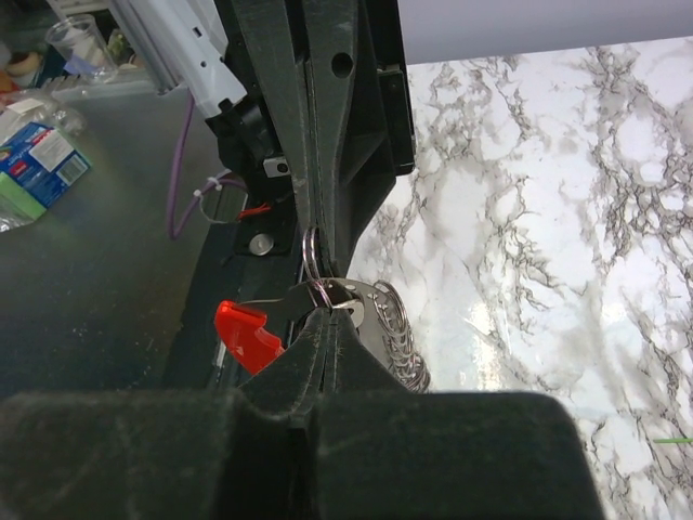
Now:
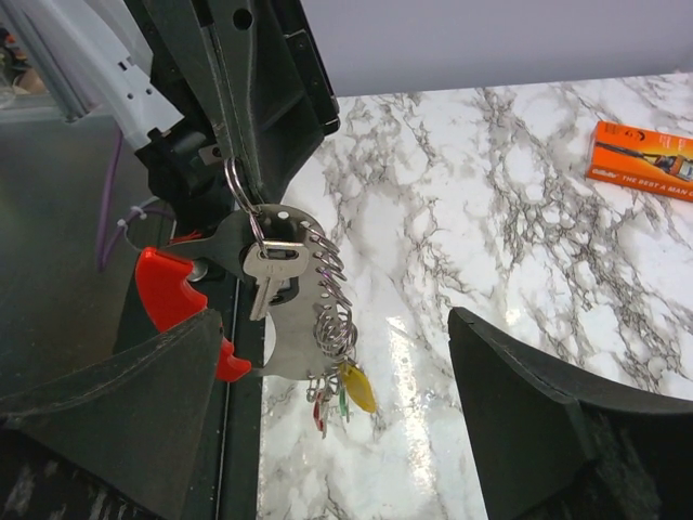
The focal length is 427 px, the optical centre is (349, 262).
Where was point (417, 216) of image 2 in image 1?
[502, 196]
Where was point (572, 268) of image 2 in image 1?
[692, 267]
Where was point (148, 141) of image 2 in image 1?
[219, 112]
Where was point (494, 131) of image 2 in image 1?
[606, 98]
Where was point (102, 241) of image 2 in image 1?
[179, 210]
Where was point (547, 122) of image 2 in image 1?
[678, 87]
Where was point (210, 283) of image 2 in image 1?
[276, 258]
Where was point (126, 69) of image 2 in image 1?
[200, 36]
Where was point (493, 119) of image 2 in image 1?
[606, 84]
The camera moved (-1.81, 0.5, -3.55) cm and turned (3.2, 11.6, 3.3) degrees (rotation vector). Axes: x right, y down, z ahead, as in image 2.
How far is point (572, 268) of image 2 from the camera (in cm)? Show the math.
Match in image 1: (692, 267)
Lens distortion: small
With the camera's turn undone = (692, 267) rotated by (-3.2, -11.6, -3.3) degrees = (569, 274)
Parallax in y = 274 - 268 = 6 px, too small to triangulate
Estimated depth ≈ 49.2 cm
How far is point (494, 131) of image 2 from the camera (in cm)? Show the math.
Match in image 1: (606, 98)
Lens distortion: small
With the camera's turn undone = (606, 98) rotated by (-3.2, -11.6, -3.3) degrees = (488, 127)
Parallax in x = 488 - 494 = -6 px, too small to triangulate
Estimated depth ≈ 64.0 cm
